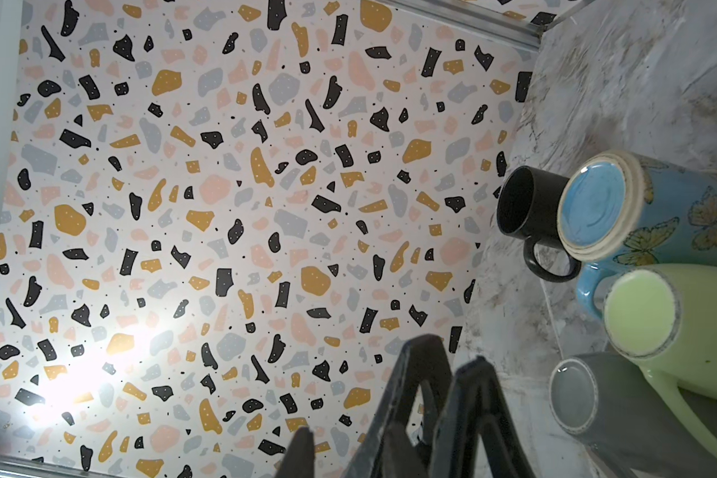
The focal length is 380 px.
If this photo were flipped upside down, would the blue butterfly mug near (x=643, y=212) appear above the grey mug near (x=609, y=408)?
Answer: no
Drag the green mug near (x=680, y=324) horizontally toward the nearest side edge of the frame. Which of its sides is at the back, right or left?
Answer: left
